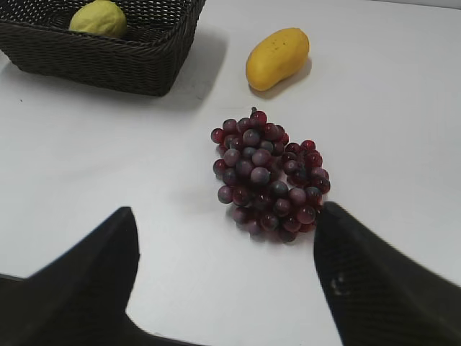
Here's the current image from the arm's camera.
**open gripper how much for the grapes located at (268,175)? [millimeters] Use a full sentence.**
Side to side, the width of the grapes located at (268,175) is about 113 millimeters.

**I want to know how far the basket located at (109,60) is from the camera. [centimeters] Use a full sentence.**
The estimated depth of the basket located at (109,60) from the camera is 43.7 centimeters.

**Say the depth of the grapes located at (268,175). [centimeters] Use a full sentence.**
In this image, the depth of the grapes located at (268,175) is roughly 33.2 centimeters.

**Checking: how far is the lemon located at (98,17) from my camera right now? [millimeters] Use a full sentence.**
The lemon located at (98,17) lies at roughly 497 millimeters from the camera.

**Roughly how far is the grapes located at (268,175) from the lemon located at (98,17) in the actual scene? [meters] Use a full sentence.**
Measured point to point, the grapes located at (268,175) and the lemon located at (98,17) are 0.348 meters apart.

